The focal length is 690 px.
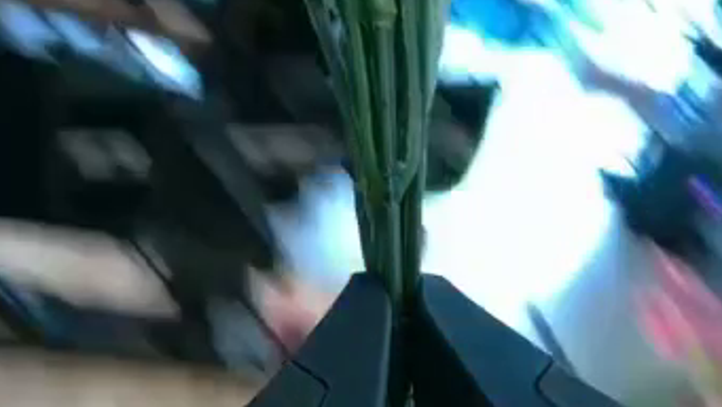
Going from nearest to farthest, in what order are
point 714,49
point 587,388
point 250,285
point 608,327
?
1. point 587,388
2. point 250,285
3. point 608,327
4. point 714,49

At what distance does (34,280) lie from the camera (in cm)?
70.9

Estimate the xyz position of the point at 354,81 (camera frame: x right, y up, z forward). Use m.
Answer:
(-0.001, 0.018, 0.103)

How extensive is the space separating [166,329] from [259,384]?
0.111m

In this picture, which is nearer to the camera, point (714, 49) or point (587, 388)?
point (587, 388)

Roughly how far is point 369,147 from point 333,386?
0.044m

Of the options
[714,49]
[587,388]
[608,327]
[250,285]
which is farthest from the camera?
[714,49]

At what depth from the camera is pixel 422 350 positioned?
0.298ft

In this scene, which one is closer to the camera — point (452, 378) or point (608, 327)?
point (452, 378)

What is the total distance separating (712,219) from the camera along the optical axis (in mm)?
3541

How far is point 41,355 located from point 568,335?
228.1 cm

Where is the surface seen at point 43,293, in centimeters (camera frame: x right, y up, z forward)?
(-32.0, -9.0, 68.4)

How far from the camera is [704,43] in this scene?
403.1 centimetres

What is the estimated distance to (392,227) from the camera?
0.102 meters

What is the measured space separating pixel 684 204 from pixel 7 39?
3299mm

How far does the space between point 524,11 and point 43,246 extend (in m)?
4.233

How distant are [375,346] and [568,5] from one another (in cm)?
476.9

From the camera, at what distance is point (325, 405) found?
0.065m

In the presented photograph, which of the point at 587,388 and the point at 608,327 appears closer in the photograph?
the point at 587,388

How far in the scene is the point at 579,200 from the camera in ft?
12.392

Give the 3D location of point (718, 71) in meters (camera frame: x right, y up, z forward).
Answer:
(2.006, 0.743, 3.866)

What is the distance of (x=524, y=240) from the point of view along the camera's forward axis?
10.415 feet

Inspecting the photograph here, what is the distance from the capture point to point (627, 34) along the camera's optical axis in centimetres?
436.2
